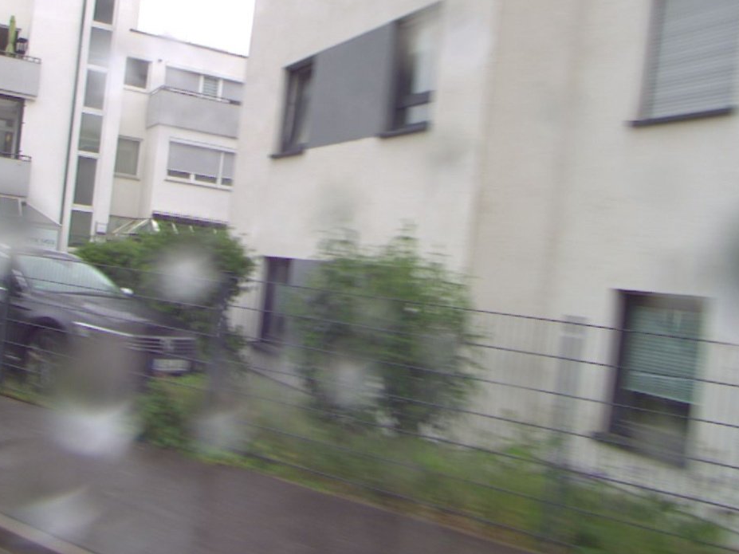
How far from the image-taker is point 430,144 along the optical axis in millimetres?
8728

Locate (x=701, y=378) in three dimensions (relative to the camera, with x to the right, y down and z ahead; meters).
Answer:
(2.80, 0.85, 7.28)

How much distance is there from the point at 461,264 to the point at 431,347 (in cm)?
199

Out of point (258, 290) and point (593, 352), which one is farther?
point (258, 290)

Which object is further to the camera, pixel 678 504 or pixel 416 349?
pixel 678 504

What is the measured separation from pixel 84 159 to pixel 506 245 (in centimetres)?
2359

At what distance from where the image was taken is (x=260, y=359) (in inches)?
469

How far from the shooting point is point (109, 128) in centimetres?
2838

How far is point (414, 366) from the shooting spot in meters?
6.16

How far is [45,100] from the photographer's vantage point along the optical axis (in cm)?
2708

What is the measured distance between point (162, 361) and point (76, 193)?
2256 cm

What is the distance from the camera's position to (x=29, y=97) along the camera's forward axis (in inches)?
1048

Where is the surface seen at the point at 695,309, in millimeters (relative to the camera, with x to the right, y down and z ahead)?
(2751, 275, 7265)

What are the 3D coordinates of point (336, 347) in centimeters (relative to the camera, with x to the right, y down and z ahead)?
(-28, 54, 629)

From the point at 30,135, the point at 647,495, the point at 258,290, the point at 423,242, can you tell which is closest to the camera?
the point at 647,495

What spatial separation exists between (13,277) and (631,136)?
5863mm

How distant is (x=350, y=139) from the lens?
10208 millimetres

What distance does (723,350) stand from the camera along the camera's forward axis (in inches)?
269

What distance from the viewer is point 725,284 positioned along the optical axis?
22.6 ft

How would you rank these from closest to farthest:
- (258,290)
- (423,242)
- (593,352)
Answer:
(593,352)
(423,242)
(258,290)

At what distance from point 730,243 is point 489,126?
236cm

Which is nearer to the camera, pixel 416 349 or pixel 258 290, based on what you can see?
pixel 416 349

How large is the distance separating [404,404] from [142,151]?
88.1ft
